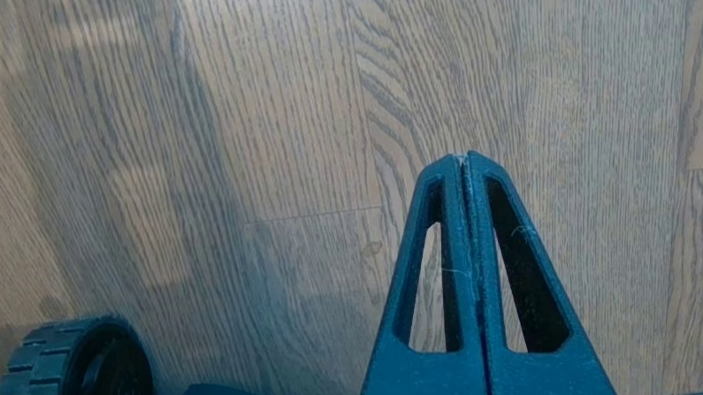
**Question:** Depth reading at point x=82, y=44?
**Answer:** 0.47 m

**Question:** Where along the depth axis is point x=165, y=87, counting from the camera?
**Answer:** 0.48 m

**Question:** How far away from the viewer does point x=60, y=182 sit?
**Answer:** 0.52 m

**Question:** How far would I have to move to get from point x=352, y=166 to point x=60, y=182 in a straight line?
**Answer:** 0.25 m

